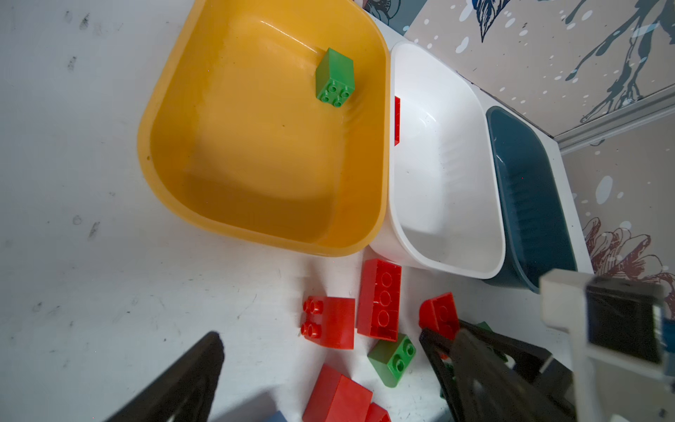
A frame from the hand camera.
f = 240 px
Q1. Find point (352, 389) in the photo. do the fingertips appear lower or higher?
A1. higher

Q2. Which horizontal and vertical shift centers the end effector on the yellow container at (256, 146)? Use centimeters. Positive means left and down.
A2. 7.1, -3.5

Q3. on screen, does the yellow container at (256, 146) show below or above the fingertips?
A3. above

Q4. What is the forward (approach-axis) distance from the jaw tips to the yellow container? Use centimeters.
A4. 15.8

